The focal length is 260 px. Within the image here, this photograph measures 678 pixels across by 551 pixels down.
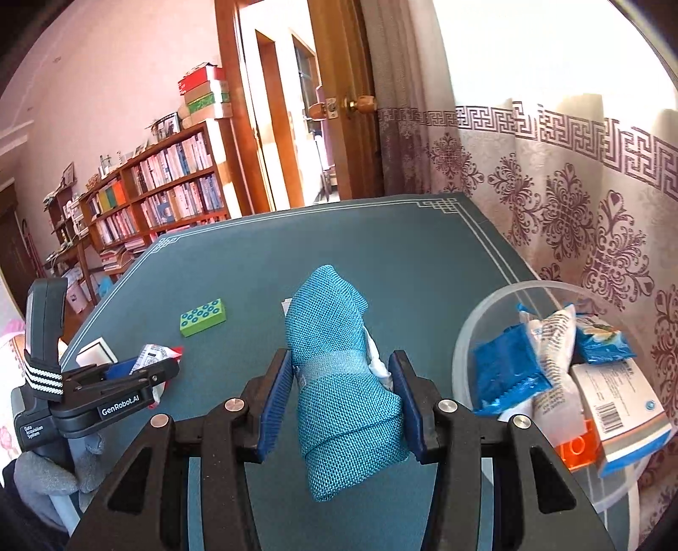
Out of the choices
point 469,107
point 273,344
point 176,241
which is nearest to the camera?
point 273,344

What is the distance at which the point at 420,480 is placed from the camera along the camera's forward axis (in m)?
0.133

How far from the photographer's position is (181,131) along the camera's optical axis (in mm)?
1142

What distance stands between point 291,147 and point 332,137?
77.43 inches

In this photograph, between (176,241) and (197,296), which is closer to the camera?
(197,296)

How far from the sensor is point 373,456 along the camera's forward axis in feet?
0.248

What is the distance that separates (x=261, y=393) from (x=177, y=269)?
0.443m

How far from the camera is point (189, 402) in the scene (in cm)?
20.5

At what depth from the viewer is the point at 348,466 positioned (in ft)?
0.238

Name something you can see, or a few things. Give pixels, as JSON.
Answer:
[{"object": "patterned curtain", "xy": [572, 204]}, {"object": "clear plastic tub", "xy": [466, 339]}, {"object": "barcode", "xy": [609, 417]}, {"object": "rolled blue mesh cloth", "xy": [339, 373]}]

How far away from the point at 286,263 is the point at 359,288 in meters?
0.128

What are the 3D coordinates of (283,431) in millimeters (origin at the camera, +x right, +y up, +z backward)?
(-43, -113, -178)

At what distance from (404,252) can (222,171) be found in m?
1.225

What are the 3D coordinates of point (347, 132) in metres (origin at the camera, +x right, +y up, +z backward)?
(0.023, 0.398, -0.591)

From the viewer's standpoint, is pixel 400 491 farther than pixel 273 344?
No

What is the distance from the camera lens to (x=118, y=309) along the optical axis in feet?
1.169

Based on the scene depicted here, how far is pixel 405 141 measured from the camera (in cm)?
79.0

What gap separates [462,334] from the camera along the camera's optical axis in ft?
0.611
